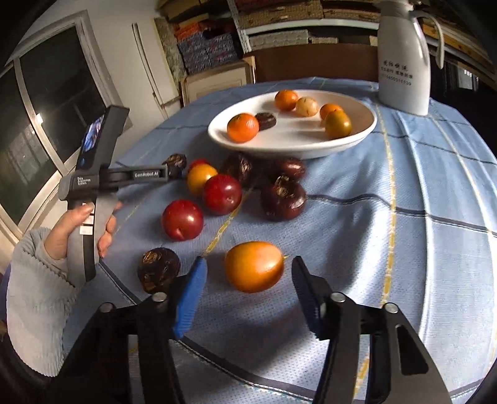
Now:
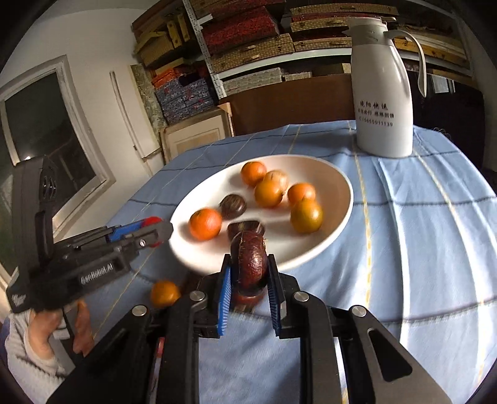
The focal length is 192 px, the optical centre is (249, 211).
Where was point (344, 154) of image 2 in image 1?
[367, 102]
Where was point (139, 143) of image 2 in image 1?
[159, 91]
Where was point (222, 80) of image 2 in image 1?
[248, 35]
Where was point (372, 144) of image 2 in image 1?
[392, 98]
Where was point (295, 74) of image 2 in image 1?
[322, 38]
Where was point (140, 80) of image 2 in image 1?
[162, 33]
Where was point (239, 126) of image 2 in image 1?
[262, 79]
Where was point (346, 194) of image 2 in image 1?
[370, 117]
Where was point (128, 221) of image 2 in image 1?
[151, 146]
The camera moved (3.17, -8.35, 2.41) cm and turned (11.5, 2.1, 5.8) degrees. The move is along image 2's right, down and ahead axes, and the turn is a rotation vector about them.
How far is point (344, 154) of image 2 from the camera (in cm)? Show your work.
Match in image 1: (367, 102)
Lens distortion: too large to triangulate
Depth ~ 35.0 cm
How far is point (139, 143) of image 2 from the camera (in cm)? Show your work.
Match in image 1: (159, 91)
Lens distortion: too large to triangulate
Depth ~ 126.2 cm
